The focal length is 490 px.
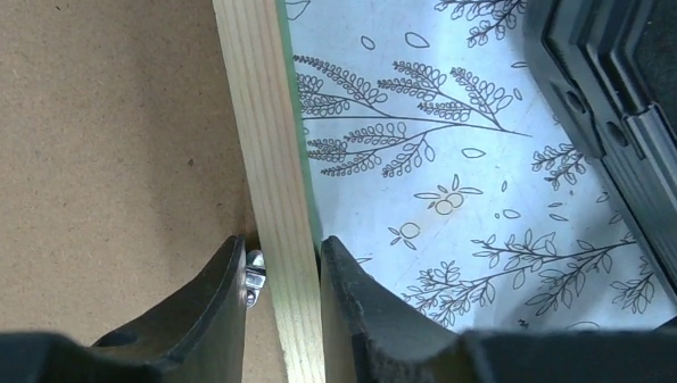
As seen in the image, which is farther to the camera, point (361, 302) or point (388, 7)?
point (388, 7)

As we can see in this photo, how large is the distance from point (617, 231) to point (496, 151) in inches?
1.82

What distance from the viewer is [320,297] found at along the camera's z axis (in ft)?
0.466

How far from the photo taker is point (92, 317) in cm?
16.1

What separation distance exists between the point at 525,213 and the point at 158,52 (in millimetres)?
118

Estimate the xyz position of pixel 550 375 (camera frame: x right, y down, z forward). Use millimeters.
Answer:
(14, 12, 34)

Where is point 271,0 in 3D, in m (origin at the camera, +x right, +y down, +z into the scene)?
(-0.017, -0.048, 0.121)

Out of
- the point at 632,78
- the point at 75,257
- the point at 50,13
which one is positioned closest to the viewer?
the point at 632,78

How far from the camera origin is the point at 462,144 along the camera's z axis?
14.8 centimetres

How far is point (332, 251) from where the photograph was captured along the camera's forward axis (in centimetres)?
12.5

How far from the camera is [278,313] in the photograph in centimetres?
15.4

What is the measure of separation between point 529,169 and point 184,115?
102 mm

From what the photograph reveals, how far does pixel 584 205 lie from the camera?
6.10 inches

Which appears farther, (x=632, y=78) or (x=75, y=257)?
(x=75, y=257)

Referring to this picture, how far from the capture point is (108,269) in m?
0.155

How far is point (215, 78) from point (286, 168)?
0.032 m

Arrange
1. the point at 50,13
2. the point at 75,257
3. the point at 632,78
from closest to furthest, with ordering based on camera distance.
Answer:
the point at 632,78 < the point at 50,13 < the point at 75,257

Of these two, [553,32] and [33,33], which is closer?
[553,32]

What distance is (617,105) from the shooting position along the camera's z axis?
0.093 meters

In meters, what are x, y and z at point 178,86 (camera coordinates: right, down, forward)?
(-0.046, -0.030, 0.136)

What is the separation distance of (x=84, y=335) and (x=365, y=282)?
0.380 ft

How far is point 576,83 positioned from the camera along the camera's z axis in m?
0.106

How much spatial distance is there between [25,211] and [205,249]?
0.059 meters
